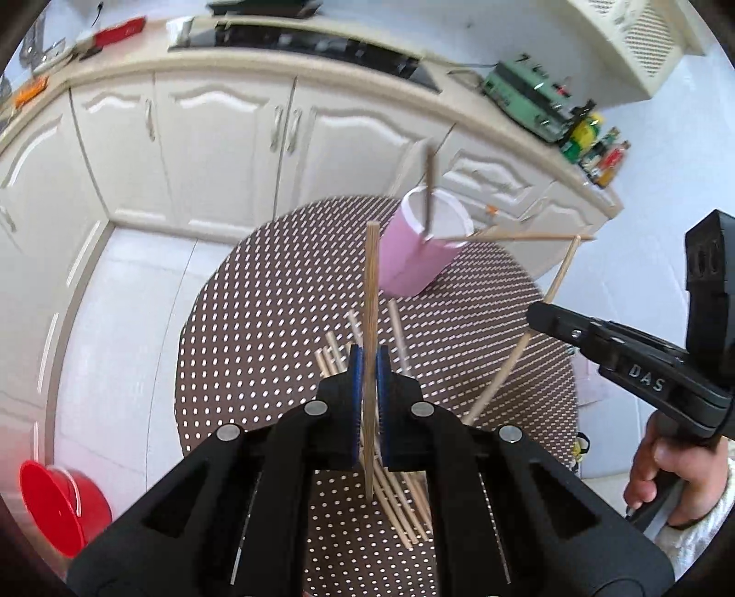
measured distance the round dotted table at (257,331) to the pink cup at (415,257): 175 mm
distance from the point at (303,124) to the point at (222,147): 251 mm
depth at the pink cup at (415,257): 280 mm
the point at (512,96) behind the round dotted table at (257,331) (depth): 400 mm
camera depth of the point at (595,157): 748 mm
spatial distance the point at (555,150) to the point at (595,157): 207 mm
